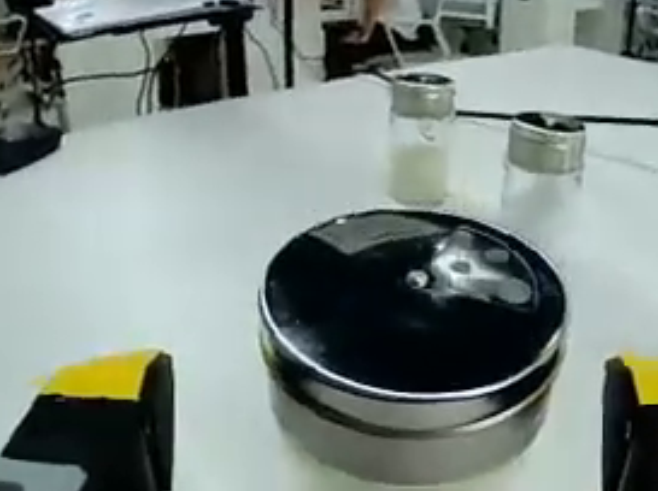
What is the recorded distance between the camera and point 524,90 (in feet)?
2.082

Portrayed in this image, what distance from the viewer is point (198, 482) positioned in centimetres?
17.6

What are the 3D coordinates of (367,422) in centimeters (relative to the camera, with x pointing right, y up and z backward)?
(0.5, -2.7, -7.2)

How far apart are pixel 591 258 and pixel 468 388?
0.874ft

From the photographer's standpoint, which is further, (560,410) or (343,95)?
(343,95)

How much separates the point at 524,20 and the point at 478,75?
8.832ft

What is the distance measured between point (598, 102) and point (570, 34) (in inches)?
116.15

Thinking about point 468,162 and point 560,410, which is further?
point 468,162

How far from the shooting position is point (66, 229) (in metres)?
0.335

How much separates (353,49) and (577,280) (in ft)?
6.823

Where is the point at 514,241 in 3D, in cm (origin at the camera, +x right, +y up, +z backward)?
(3.5, 0.0, -9.3)

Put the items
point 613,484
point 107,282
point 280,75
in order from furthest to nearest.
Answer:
point 280,75
point 107,282
point 613,484

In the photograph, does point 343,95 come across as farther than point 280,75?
No

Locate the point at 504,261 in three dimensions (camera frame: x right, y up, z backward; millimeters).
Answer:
(32, -4, -89)

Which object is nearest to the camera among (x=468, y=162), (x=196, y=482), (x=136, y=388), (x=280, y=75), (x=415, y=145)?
(x=136, y=388)

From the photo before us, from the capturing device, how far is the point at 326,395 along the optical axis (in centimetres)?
7.3

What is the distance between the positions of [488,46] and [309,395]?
391.2 cm

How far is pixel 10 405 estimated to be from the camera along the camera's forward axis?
0.196 meters

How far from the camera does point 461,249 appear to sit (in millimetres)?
93

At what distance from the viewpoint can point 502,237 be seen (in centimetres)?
9.5

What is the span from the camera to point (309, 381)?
0.073 meters

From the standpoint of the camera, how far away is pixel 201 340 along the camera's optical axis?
246mm

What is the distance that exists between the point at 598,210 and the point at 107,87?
180.3 centimetres
